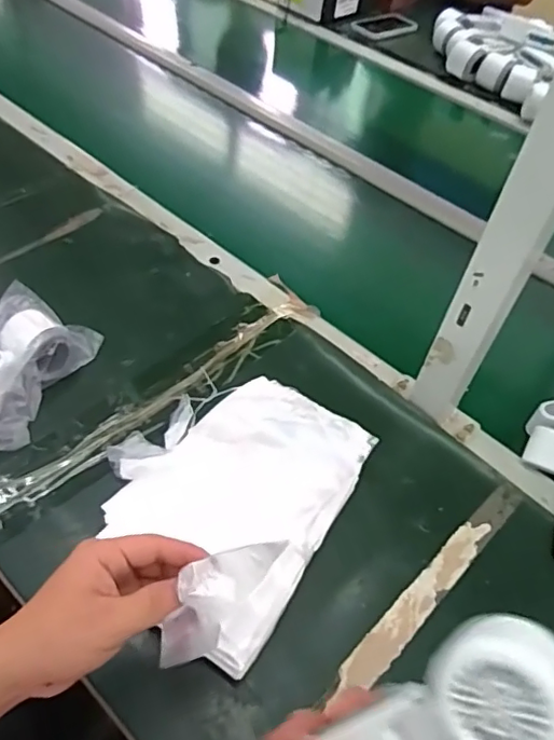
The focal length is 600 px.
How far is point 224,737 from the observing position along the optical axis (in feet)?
1.415

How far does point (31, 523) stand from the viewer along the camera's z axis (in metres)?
0.508

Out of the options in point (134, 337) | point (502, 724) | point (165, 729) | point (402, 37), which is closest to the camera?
point (502, 724)

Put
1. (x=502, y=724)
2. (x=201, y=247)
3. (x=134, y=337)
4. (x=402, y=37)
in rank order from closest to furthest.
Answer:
(x=502, y=724)
(x=134, y=337)
(x=201, y=247)
(x=402, y=37)

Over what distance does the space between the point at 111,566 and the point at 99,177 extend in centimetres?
67.3

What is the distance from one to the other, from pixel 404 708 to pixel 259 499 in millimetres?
224

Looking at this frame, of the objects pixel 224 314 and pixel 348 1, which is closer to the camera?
pixel 224 314

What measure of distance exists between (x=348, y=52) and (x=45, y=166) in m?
0.797

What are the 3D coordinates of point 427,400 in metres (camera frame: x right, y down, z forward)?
(0.151, 0.035, 0.619)

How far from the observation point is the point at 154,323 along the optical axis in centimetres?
69.5

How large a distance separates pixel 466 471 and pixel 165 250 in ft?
1.458

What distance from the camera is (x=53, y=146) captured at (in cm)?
92.5

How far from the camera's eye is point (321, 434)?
1.859 feet

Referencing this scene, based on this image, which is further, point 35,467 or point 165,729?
point 35,467

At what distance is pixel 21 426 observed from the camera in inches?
22.27

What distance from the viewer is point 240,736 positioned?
1.405 feet

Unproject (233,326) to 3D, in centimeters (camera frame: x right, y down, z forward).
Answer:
(-5.3, -4.6, 70.4)

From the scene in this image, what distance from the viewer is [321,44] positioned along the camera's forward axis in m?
1.390

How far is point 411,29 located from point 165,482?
122.8cm

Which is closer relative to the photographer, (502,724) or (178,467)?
(502,724)

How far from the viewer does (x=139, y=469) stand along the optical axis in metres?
0.503

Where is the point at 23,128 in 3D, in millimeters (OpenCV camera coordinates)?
(-400, -371, 960)

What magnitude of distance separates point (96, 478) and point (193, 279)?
0.974 feet
